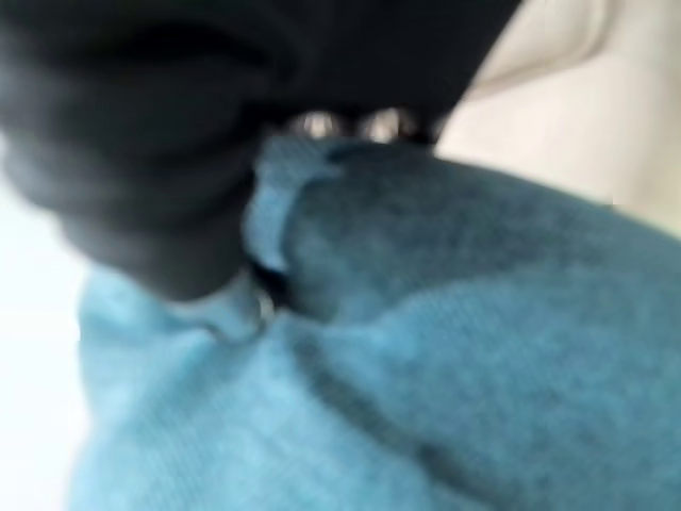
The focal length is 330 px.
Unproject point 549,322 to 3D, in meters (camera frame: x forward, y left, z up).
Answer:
(0.077, -0.051, -0.011)

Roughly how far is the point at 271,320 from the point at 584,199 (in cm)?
8.9

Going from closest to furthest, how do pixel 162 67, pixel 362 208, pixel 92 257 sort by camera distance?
1. pixel 162 67
2. pixel 92 257
3. pixel 362 208

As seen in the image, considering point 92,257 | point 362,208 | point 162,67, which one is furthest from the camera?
point 362,208

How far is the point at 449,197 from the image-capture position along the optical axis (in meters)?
0.09

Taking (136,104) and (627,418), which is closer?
(136,104)

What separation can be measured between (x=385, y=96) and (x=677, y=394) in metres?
0.09

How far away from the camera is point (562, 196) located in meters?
0.09

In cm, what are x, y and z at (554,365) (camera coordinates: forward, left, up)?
(7.5, -5.1, -2.1)

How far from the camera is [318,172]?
0.335 feet

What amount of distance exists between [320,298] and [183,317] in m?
0.04

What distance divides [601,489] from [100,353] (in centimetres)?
13.7

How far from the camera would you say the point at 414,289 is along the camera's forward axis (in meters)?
0.08

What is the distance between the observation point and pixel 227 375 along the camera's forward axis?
0.288 ft

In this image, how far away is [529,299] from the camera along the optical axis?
7.8 centimetres

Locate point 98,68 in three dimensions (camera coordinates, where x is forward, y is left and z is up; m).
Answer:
(0.045, 0.030, 0.027)

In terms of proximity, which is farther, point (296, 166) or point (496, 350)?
point (296, 166)

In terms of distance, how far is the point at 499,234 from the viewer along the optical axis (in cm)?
8.3

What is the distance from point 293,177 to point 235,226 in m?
0.04

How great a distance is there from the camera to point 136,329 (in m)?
0.10

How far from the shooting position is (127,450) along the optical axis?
0.08m

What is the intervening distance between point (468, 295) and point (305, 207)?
0.157 feet

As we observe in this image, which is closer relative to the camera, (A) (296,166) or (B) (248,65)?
(B) (248,65)
